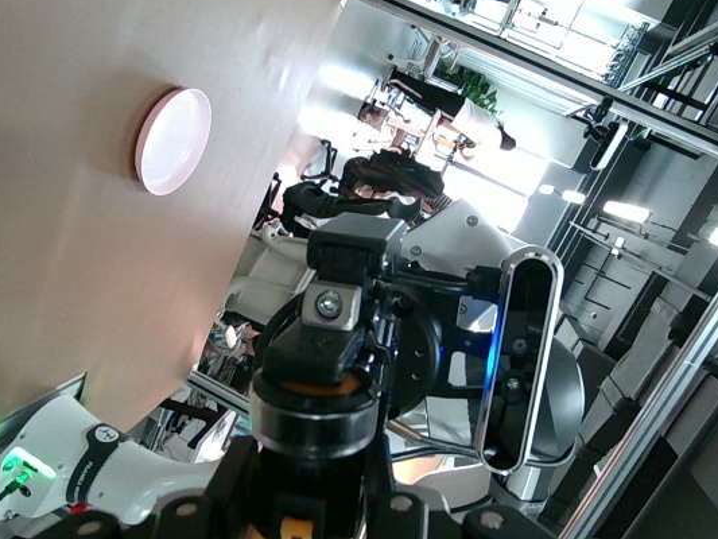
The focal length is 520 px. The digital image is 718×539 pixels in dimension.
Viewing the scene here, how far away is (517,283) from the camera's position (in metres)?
0.274

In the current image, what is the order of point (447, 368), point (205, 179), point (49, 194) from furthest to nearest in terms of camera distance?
point (205, 179) → point (49, 194) → point (447, 368)

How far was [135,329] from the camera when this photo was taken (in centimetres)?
104.3

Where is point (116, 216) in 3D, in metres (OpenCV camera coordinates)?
(-0.377, -0.083, 0.797)

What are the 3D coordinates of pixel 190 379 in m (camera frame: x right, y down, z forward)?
(-0.500, 0.325, 1.531)

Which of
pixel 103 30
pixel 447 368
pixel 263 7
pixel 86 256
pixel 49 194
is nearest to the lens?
pixel 447 368

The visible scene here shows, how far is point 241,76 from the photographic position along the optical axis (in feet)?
3.198

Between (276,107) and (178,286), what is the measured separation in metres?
0.471

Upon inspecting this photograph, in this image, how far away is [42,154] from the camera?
1.939 feet

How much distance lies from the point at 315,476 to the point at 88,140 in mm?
646

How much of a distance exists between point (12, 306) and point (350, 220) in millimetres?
627

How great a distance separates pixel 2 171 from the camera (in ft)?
1.795

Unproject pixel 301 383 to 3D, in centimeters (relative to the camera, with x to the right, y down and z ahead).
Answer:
(-1.8, 3.4, 15.7)

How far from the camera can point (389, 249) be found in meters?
0.205

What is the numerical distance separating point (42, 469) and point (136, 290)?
335 mm

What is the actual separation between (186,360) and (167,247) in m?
0.531

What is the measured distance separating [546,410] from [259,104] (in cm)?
97.5

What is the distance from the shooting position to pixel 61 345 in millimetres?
814

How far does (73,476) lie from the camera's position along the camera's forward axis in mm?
787

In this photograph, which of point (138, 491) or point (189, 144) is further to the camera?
point (189, 144)

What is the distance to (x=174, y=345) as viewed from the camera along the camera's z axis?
1.300 m

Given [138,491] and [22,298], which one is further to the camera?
[138,491]
